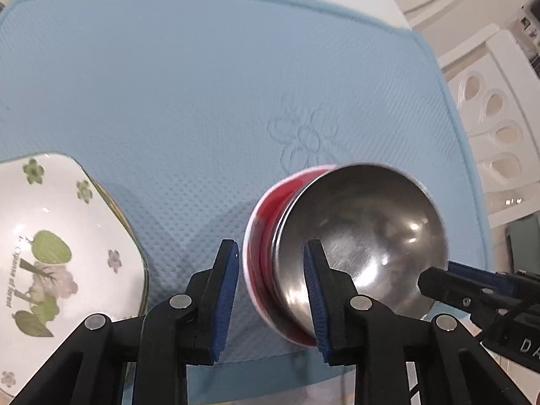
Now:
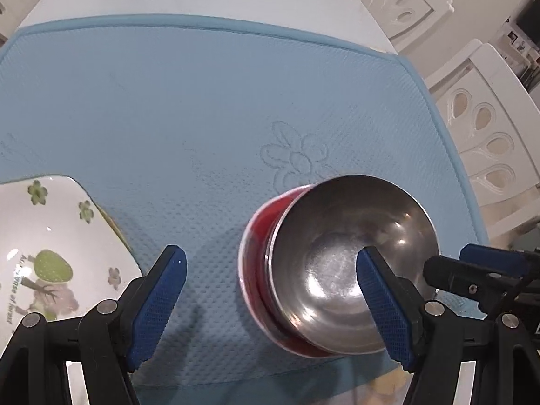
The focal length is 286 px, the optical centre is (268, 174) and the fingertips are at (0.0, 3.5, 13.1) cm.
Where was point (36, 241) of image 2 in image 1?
[33, 222]
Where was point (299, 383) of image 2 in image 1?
[296, 366]
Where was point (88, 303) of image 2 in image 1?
[88, 286]
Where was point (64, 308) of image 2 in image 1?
[64, 291]
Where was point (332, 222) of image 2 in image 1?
[339, 209]
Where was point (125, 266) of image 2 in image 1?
[125, 249]
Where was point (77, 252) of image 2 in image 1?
[76, 233]
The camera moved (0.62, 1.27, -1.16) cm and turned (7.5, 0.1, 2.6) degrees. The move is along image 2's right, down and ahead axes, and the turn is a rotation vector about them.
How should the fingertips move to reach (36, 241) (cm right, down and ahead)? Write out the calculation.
Same point in image 1: (33, 222)
Lens distortion: too large to triangulate
Depth ≈ 17.1 cm
Right of the camera ≈ -18.9 cm
Down from the camera ≈ 5.5 cm
Offset = (right, down, depth) − fingertips = (-18.9, 5.5, 17.1) − (0.0, 3.5, 13.1) = (-18.9, 2.0, 4.0) cm
Between the fingers? no
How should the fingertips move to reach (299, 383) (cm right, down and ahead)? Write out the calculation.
Same point in image 1: (296, 366)
Lens distortion: too large to triangulate
Depth ≈ 19.9 cm
Right of the camera ≈ 2.6 cm
Down from the camera ≈ 18.2 cm
Offset = (right, down, depth) − fingertips = (2.6, 18.2, 19.9) − (0.0, 3.5, 13.1) = (2.6, 14.7, 6.8) cm
Between the fingers? no
